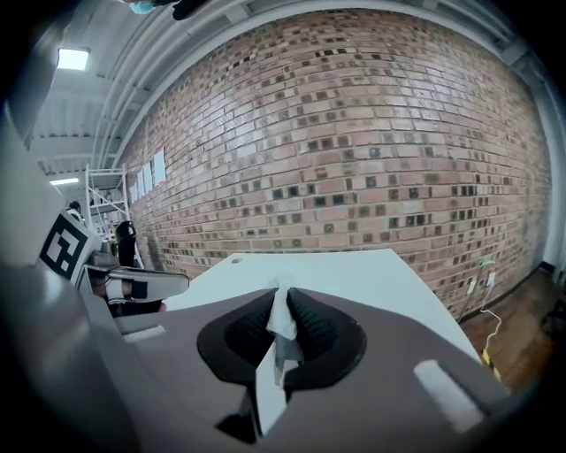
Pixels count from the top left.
Pixel (358, 158) sits 47.2 centimeters from the camera.
When pixel (344, 120) and pixel (181, 272) are compared by camera distance, the farther is pixel (181, 272).
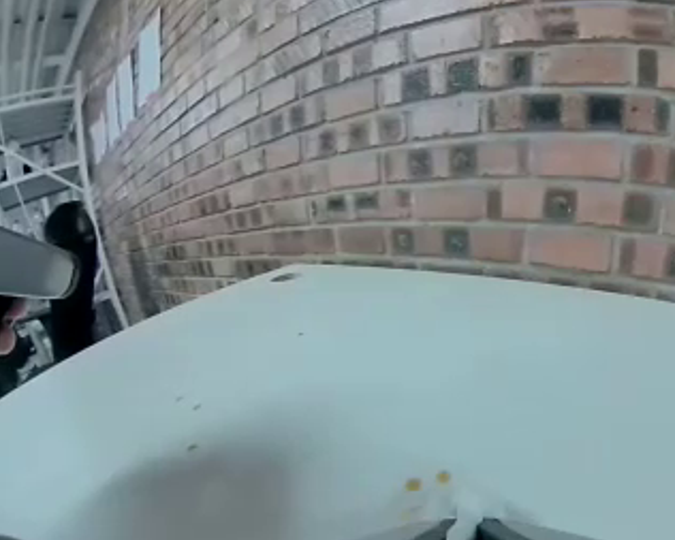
Pixel (633, 120) sits 27.7 centimeters from the camera.
When pixel (409, 69) and pixel (182, 263) are compared by camera distance, the farther is pixel (182, 263).
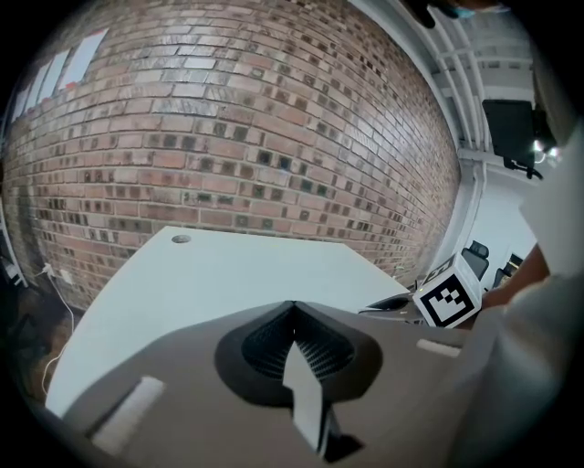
Pixel (241, 151) sits 40.7 centimeters from the camera.
When the brick wall at (228, 136) and pixel (223, 280) are compared by camera distance, the farther is the brick wall at (228, 136).
